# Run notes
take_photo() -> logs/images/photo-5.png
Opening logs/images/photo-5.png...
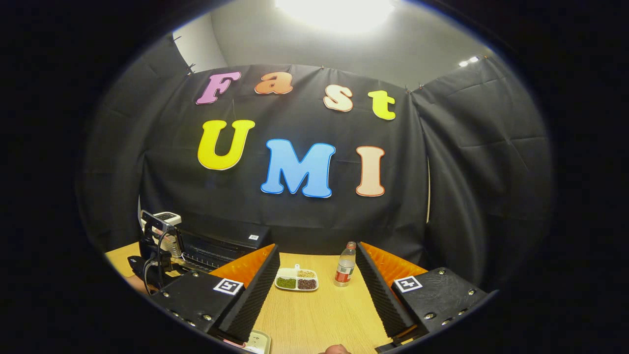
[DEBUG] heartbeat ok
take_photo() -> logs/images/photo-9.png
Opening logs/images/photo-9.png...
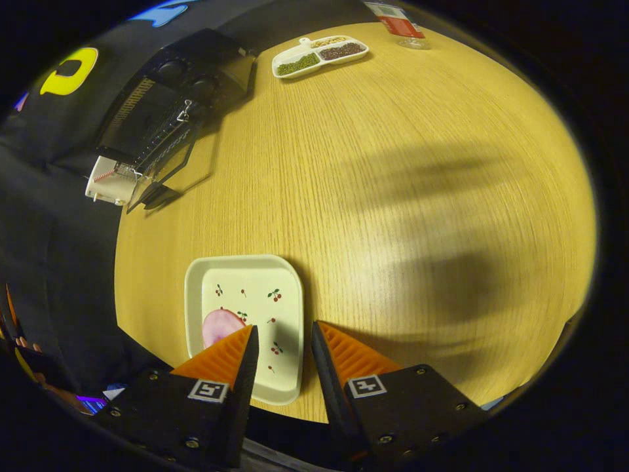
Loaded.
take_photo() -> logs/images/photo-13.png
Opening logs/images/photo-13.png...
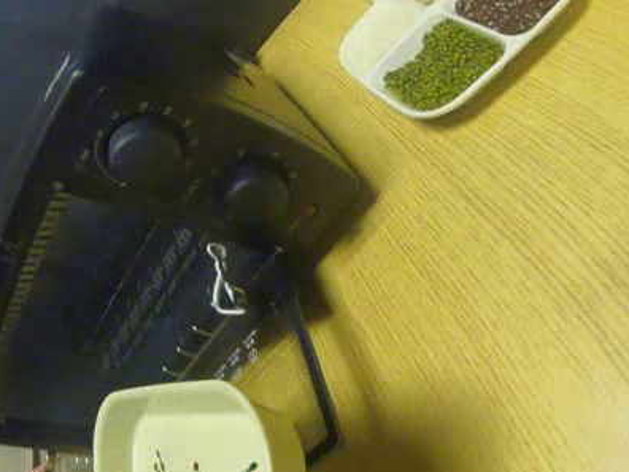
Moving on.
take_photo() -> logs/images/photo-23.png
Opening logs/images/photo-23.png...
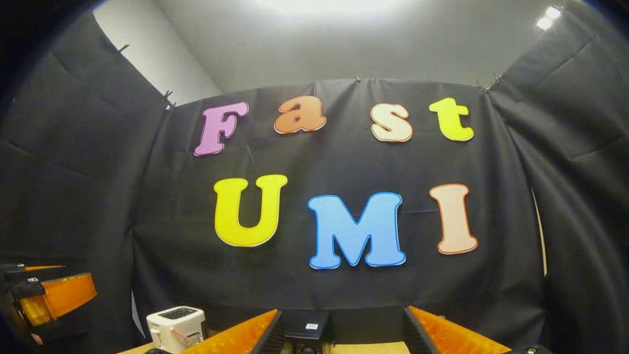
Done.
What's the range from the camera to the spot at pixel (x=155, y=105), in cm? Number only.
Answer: 129.7
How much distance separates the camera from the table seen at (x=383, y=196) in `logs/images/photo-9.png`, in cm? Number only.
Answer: 14.9
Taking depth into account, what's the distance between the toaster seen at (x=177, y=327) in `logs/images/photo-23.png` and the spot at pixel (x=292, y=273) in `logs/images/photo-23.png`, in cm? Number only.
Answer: 47.5
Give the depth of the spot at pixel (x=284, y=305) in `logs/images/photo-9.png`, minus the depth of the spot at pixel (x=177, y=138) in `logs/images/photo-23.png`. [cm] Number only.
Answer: -102.3
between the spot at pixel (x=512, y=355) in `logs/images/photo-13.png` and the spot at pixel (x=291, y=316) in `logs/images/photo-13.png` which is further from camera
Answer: spot at pixel (x=291, y=316) in `logs/images/photo-13.png`
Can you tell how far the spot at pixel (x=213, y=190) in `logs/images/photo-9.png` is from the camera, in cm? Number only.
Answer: 24.0
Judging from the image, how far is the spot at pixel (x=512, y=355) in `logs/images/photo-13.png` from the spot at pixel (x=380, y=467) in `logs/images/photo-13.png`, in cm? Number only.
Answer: 9.6
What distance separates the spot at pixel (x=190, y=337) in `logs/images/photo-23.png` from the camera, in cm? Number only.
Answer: 49.3
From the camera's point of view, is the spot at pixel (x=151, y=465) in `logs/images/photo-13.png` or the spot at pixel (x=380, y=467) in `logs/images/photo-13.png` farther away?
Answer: spot at pixel (x=380, y=467) in `logs/images/photo-13.png`
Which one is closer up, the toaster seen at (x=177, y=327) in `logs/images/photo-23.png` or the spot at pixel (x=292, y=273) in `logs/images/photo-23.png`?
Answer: toaster seen at (x=177, y=327) in `logs/images/photo-23.png`
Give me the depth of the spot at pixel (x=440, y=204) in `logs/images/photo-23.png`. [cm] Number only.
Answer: 81.0
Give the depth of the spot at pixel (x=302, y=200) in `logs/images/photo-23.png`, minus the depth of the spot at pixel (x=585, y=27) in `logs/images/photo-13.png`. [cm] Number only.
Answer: 67.1
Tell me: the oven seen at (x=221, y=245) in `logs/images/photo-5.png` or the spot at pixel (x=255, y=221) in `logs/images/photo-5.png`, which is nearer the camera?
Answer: oven seen at (x=221, y=245) in `logs/images/photo-5.png`
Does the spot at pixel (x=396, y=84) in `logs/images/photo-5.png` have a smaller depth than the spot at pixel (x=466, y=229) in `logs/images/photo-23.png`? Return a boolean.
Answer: false
